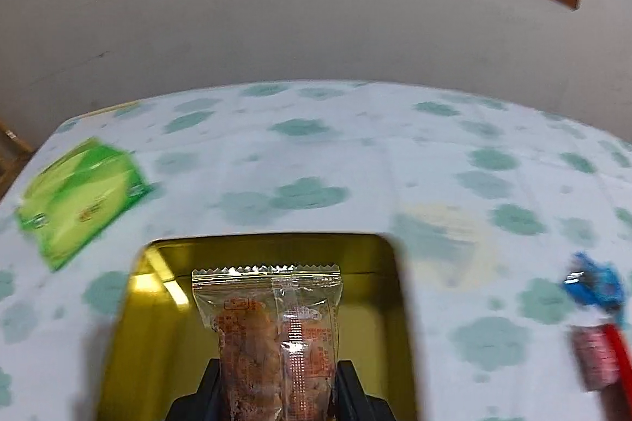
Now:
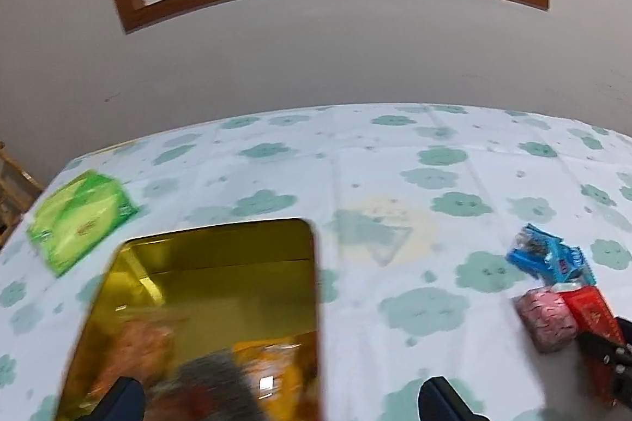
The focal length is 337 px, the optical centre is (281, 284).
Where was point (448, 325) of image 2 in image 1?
[514, 360]
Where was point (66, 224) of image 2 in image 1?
[65, 207]
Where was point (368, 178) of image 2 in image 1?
[423, 177]
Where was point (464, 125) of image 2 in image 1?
[508, 124]
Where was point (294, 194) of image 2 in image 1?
[344, 188]
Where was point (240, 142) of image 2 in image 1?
[269, 115]
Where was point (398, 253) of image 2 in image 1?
[464, 274]
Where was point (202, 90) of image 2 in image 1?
[205, 49]
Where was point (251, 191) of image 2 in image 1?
[292, 178]
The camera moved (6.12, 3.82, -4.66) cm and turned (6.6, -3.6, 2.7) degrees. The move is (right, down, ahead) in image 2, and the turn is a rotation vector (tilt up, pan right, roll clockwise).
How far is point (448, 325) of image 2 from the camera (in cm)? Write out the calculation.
Match in image 1: (514, 360)
Lens distortion: too large to triangulate
Estimated depth ≈ 22.7 cm
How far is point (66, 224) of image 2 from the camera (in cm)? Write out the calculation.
Match in image 1: (65, 207)
Lens distortion: too large to triangulate
Estimated depth ≈ 33.2 cm
